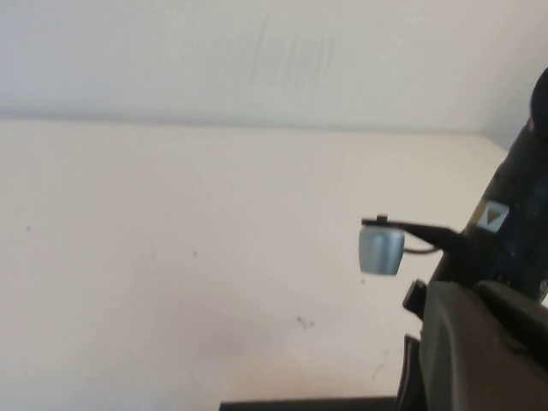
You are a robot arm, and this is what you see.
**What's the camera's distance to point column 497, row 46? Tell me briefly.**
That's 83.2 cm.

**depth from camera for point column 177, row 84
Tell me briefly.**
The depth is 72.2 cm.

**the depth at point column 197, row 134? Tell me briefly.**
Estimated at 77.2 cm.

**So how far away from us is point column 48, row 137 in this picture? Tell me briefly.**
Its depth is about 68.5 cm.

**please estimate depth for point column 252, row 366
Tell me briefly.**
43.0 cm.

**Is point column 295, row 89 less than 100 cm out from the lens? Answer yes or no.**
Yes

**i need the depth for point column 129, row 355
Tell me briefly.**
About 42.2 cm from the camera.

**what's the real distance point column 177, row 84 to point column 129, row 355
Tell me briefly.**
roughly 42.1 cm

